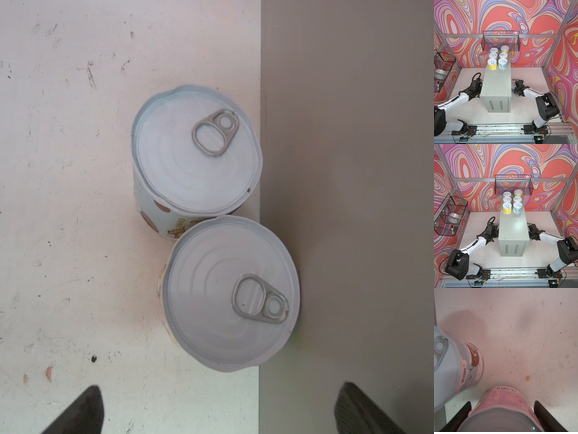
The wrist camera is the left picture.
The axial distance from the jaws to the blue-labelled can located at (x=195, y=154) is 99 mm.
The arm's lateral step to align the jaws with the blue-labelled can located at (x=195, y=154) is 10 mm left.
